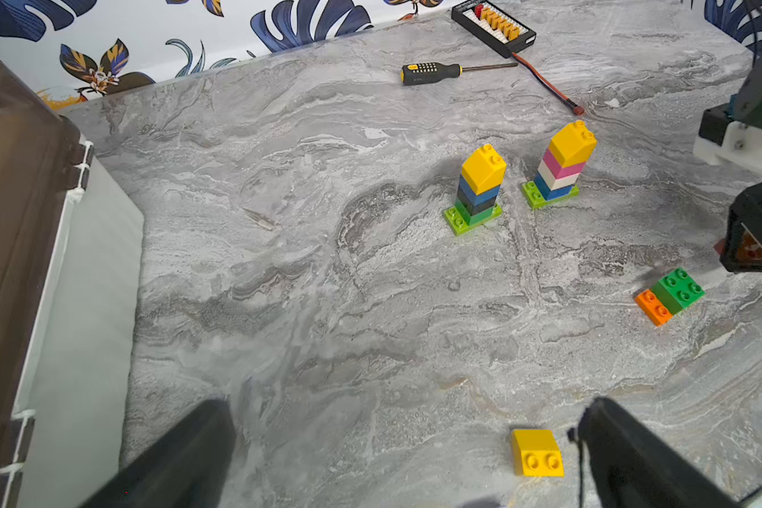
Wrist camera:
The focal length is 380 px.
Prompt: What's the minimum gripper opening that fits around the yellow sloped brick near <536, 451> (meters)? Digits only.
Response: 0.038

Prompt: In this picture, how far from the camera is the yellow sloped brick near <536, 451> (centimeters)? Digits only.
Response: 30.6

